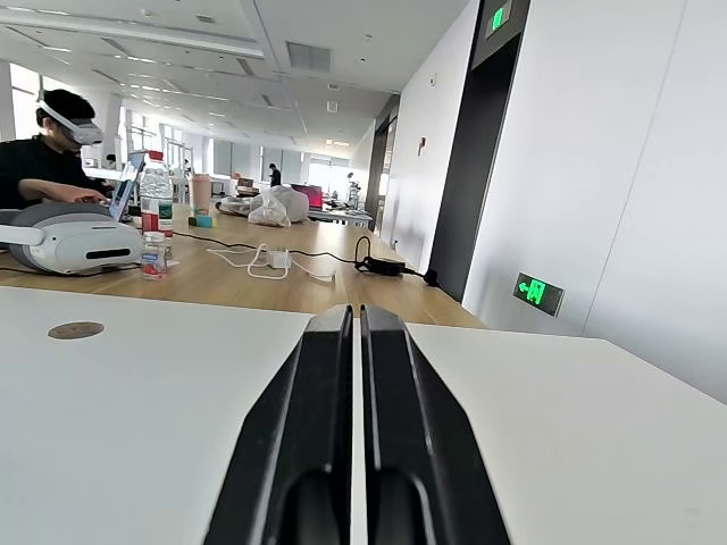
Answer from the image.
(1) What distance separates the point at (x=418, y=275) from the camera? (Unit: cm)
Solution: 86.3 centimeters
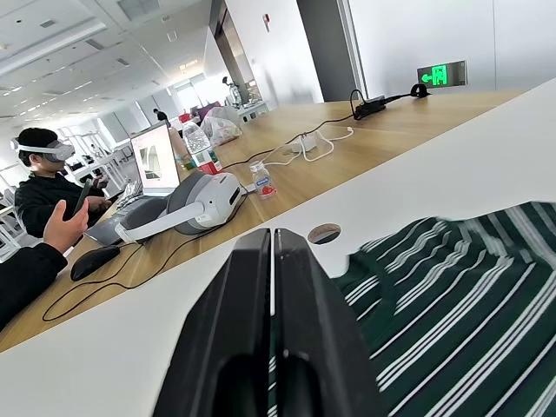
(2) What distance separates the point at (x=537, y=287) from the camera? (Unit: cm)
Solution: 21.0 centimeters
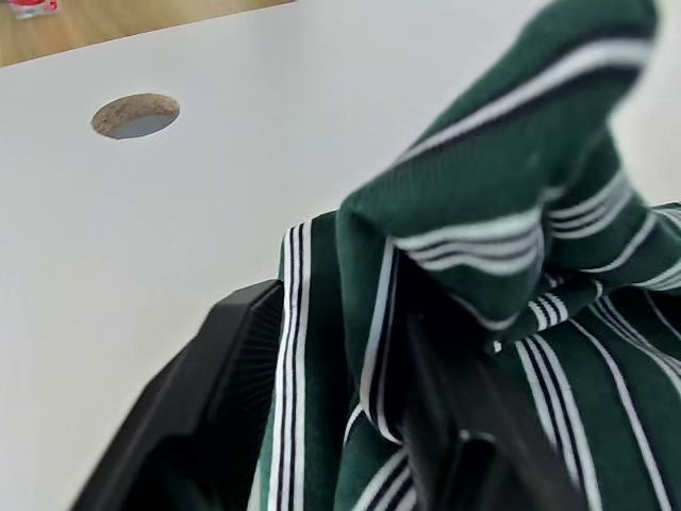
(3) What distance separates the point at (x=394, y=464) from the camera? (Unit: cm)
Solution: 7.9 centimeters
